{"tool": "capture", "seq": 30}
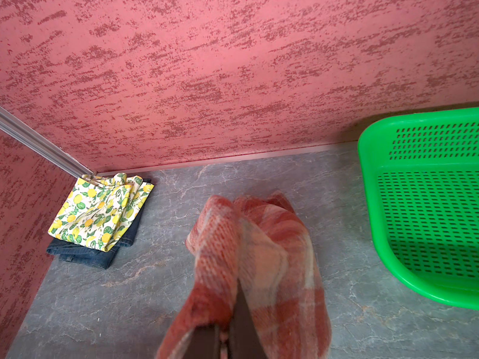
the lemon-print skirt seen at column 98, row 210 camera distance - 19.5 in
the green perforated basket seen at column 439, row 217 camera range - 14.5 in
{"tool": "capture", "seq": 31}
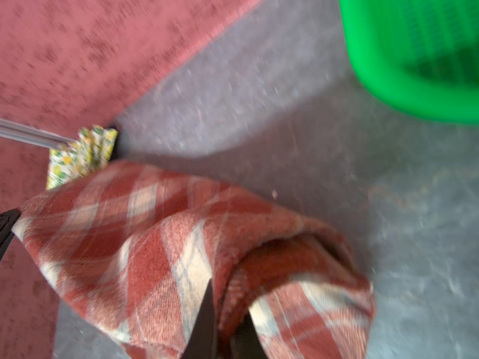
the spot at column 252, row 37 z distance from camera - 12.2 in
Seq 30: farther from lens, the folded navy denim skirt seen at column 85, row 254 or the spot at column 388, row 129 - the folded navy denim skirt seen at column 85, row 254
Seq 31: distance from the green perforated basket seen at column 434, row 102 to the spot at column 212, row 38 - 13.9 in
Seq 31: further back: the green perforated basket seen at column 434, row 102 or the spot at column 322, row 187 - the spot at column 322, row 187
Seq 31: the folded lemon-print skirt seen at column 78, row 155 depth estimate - 18.1 in
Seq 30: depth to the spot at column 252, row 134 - 19.7 in
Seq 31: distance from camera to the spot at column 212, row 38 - 14.2 in
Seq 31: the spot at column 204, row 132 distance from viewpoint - 13.1 in
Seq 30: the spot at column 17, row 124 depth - 19.3 in
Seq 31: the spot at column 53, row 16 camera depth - 11.6 in
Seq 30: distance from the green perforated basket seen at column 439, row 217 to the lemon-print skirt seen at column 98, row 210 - 27.8 in
